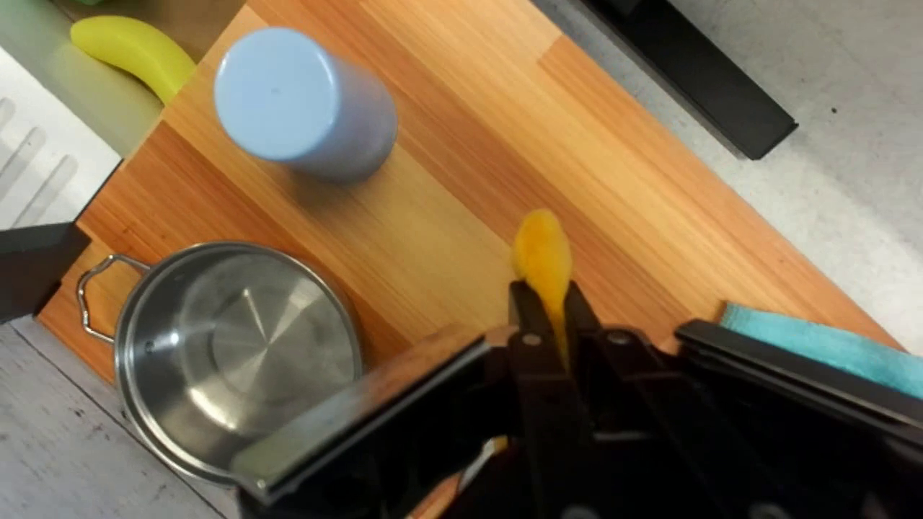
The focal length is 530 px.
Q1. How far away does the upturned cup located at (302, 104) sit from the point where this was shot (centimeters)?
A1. 16.0

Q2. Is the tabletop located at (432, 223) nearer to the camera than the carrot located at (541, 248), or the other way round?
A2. carrot

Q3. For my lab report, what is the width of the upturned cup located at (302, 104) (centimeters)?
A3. 3.7

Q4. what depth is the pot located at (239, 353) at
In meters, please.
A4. 0.225

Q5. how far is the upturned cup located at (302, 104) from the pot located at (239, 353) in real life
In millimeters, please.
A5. 118

